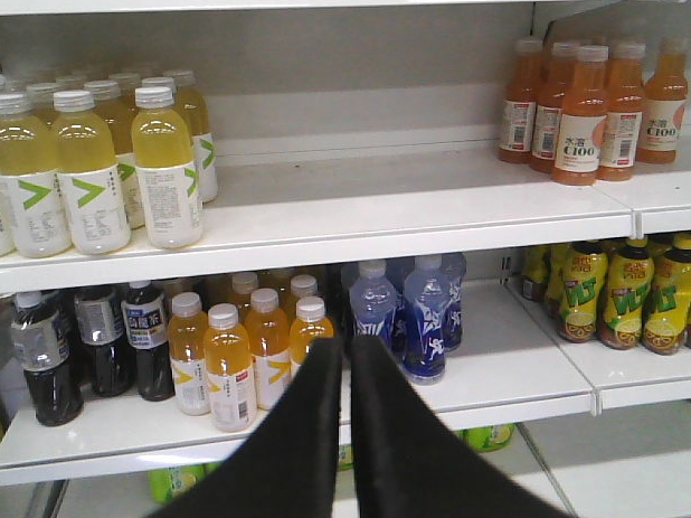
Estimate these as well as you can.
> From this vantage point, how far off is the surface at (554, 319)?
I'd say 1017 millimetres.
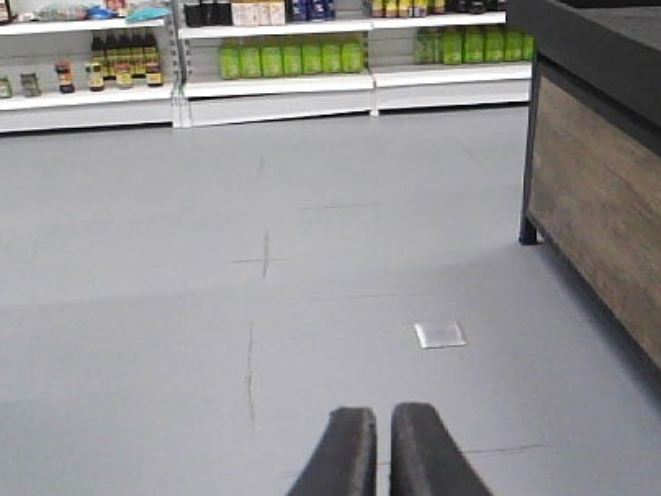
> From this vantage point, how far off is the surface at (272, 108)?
I'd say 3959 millimetres.
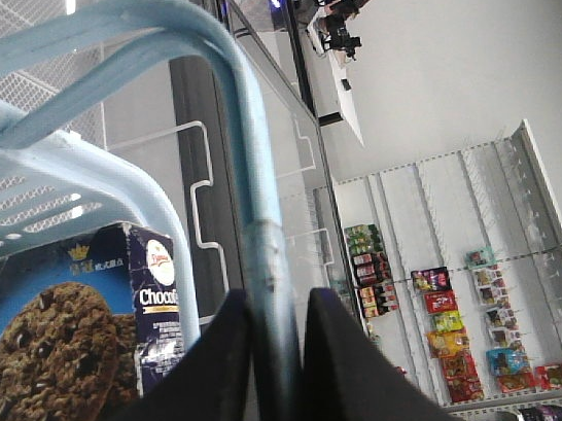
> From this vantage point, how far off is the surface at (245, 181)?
I'd say 105 millimetres.
